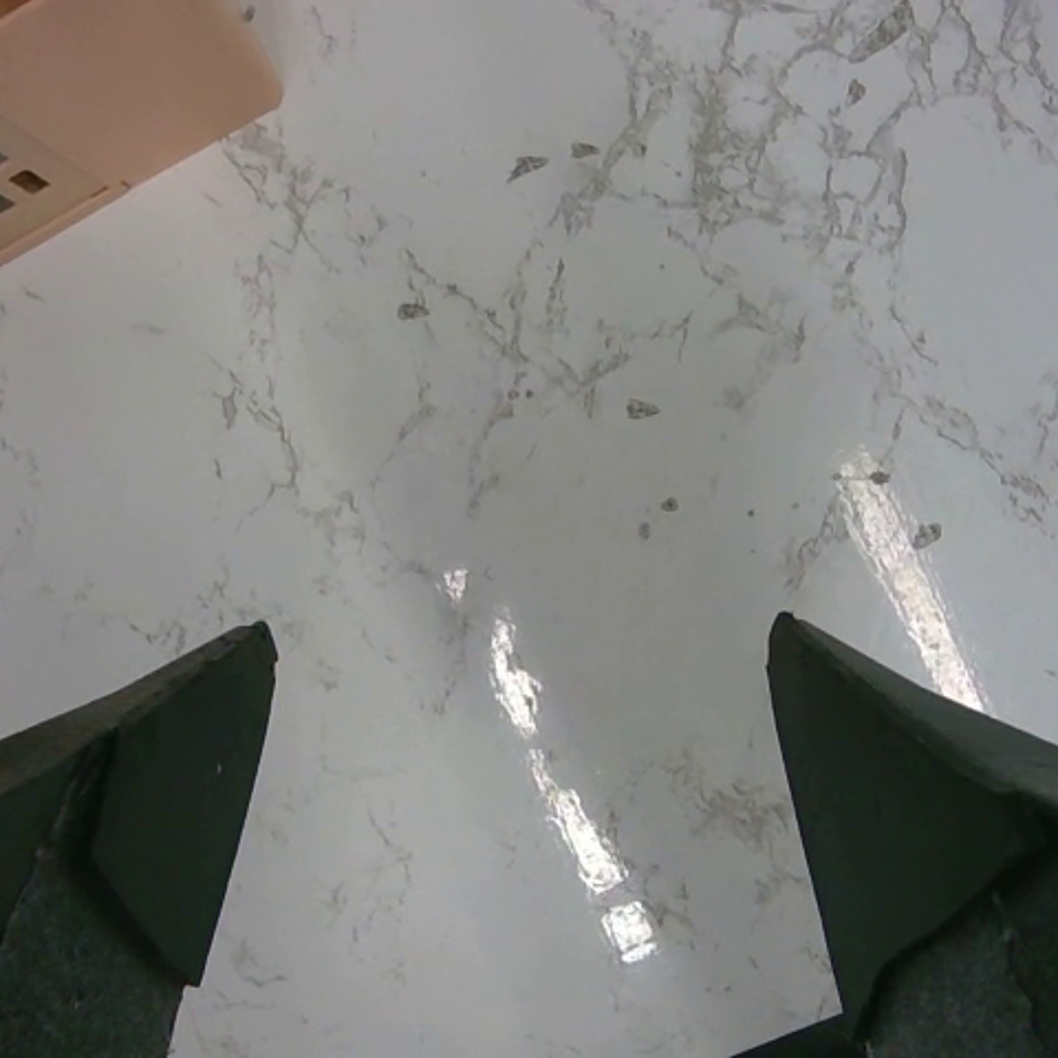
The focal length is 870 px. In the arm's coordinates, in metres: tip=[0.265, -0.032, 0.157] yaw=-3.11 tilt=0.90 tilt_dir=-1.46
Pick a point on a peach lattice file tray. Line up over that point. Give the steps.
Peach lattice file tray: at (7, 115)
Spot straight below the gripper: (564, 594)
Gap right in the picture: about -0.153 m
Gap up in the picture: about 0.139 m
Picture right, in the arm's axes = (cos(yaw), sin(yaw)) = (cos(-3.11), sin(-3.11)) = (-1.000, -0.032)
Picture up, in the arm's axes = (-sin(yaw), cos(yaw)) = (0.032, -1.000)
Move = gap right * picture right + gap up * picture up = -0.153 * (-1.000, -0.032) + 0.139 * (0.032, -1.000) = (0.157, -0.134) m
New position = tip + move = (0.265, -0.032) + (0.157, -0.134) = (0.422, -0.166) m
Length of the move = sqrt(0.157^2 + (-0.134)^2) = 0.206 m
Already lined up (within 0.02 m)? 0.206 >= 0.02, so no
